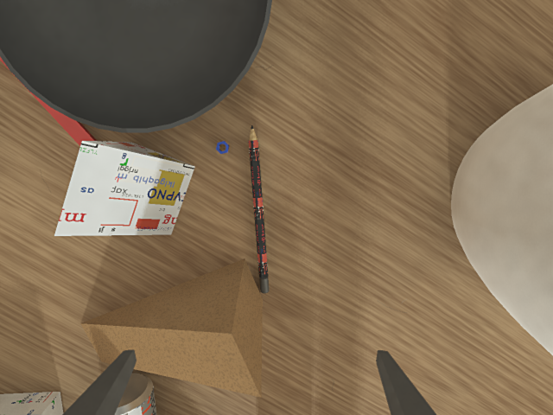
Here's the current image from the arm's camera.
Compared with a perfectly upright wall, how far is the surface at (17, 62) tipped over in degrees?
19 deg
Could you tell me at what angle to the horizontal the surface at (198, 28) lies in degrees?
4 deg
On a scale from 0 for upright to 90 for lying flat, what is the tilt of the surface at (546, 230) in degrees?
2 deg
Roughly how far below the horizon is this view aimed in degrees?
80 deg
